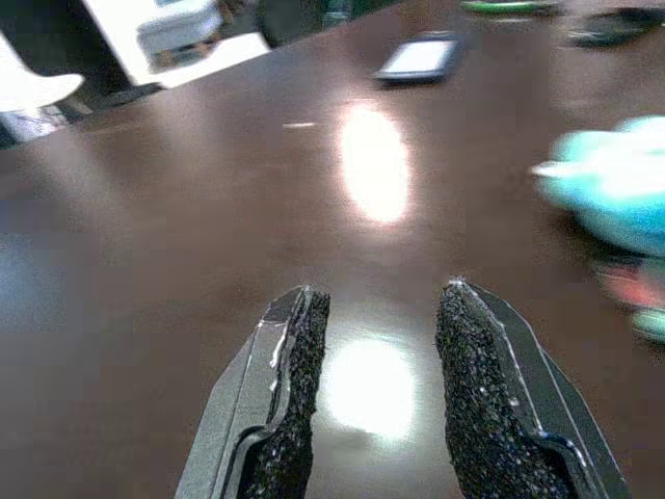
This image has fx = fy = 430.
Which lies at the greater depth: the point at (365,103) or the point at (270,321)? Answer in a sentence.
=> In this photo, of the point at (365,103) and the point at (270,321), the more distant one is the point at (365,103).
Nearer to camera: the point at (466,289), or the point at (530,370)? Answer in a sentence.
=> Measured from the camera, the closer of the point at (466,289) and the point at (530,370) is the point at (530,370).
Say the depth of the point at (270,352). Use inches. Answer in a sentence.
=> The camera depth at the point at (270,352) is 3.2 inches.
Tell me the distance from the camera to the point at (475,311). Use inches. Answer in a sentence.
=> From the lens, the point at (475,311) is about 3.6 inches away.
